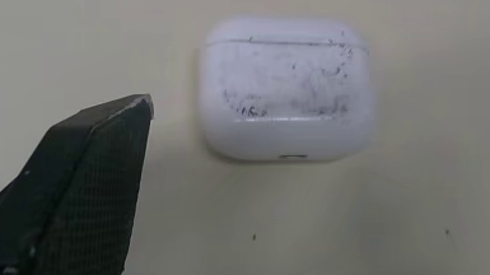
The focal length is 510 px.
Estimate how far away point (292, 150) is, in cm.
13.8
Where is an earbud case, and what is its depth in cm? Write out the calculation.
Pixel: (288, 89)
Endpoints: (197, 89), (373, 89)
Size in pixels = 373 − 197 = 176 px
Actual size ≈ 4.9 cm
Distance = focal length × actual size ÷ size in pixels = 510 × 4.9 ÷ 176 = 14.2 cm
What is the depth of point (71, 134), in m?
0.072
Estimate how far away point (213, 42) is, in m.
0.142
